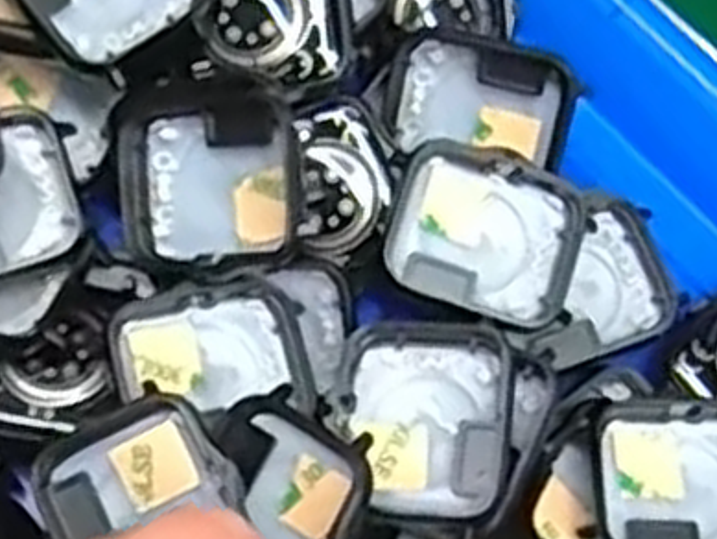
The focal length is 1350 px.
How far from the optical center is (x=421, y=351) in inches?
11.57

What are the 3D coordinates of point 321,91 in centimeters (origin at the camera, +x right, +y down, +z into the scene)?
(-0.8, -4.0, 30.7)

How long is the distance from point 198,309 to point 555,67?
0.324 ft

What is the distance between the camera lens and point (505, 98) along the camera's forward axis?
32.0 cm

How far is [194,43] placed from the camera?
1.004 ft

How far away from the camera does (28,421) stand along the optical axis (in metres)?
0.289

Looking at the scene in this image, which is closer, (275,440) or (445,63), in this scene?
(275,440)

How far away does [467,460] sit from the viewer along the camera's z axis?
28.1cm

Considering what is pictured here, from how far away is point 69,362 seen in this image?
294 millimetres

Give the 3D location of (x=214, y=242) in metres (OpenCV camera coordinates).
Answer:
(-0.032, -0.006, 0.301)

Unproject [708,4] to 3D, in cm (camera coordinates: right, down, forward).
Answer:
(14.6, -11.0, 56.7)

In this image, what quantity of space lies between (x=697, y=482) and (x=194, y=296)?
0.120 meters

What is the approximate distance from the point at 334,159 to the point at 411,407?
6.1 centimetres

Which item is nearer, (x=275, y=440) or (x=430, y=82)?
(x=275, y=440)

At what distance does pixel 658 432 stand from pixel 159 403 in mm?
113

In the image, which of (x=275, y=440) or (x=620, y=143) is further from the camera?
(x=620, y=143)

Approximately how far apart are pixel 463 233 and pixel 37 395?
0.103 m

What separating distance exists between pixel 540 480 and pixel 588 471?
1.4 centimetres

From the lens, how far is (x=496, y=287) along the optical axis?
12.15 inches

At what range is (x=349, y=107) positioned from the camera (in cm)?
31.0

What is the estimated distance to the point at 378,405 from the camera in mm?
293
